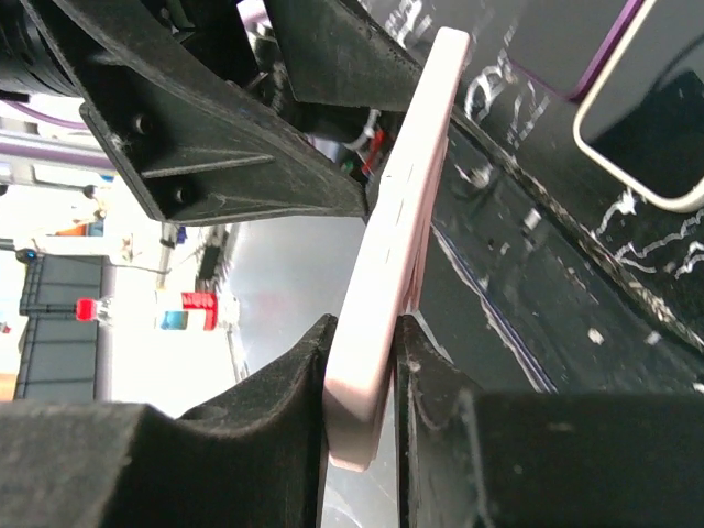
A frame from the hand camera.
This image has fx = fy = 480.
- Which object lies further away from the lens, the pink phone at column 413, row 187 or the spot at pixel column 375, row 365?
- The pink phone at column 413, row 187, by depth.
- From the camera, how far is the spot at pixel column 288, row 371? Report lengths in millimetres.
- Depth: 98 millimetres.
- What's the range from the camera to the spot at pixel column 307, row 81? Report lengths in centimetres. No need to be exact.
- 23 centimetres from the camera.
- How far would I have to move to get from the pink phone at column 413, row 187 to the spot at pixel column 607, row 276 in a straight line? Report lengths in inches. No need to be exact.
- ~6 inches
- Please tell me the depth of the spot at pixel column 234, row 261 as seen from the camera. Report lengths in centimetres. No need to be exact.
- The spot at pixel column 234, row 261 sits about 86 centimetres away.
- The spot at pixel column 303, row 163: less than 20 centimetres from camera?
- yes
